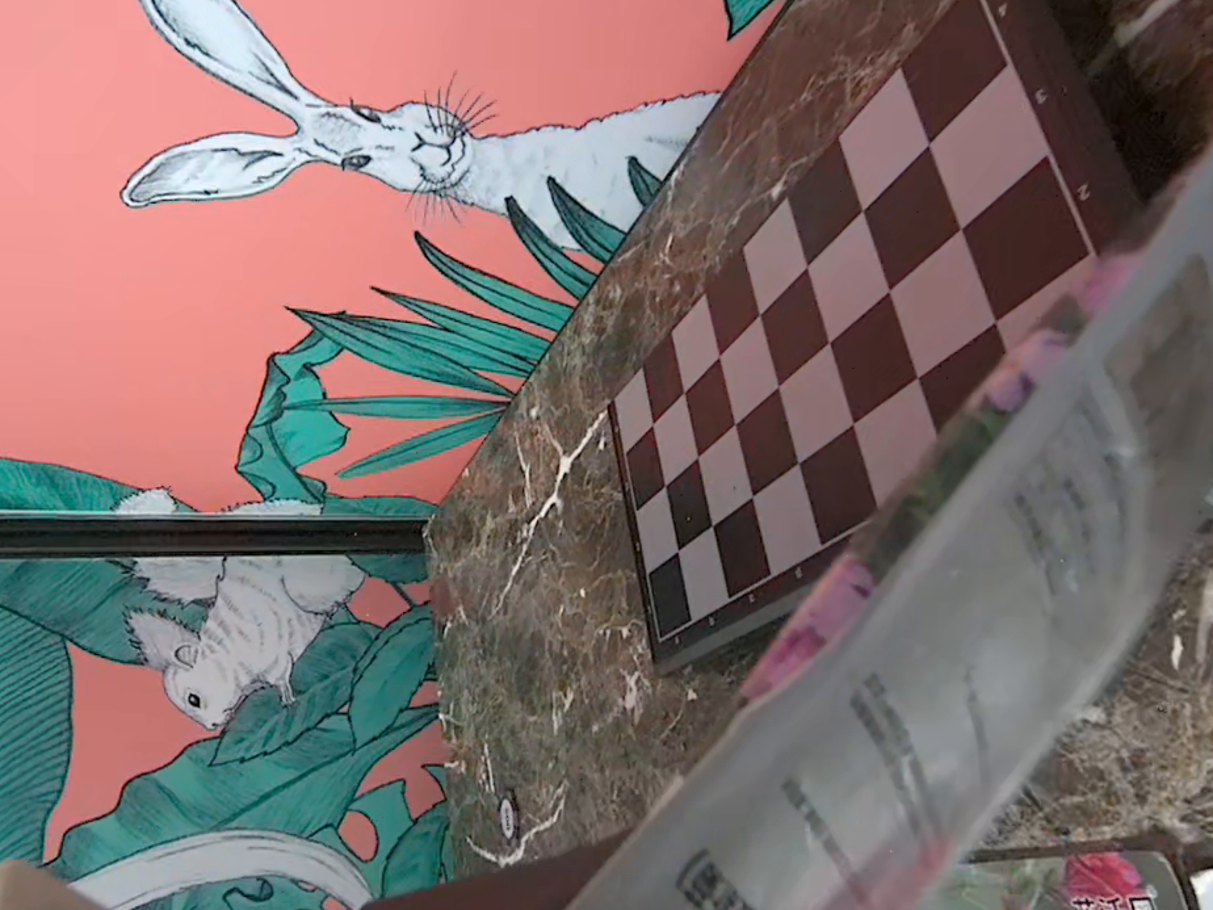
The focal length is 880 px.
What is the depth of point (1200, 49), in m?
0.238
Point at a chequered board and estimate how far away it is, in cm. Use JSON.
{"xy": [944, 221], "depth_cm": 28.0}
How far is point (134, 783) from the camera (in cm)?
80.5
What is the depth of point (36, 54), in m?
0.415
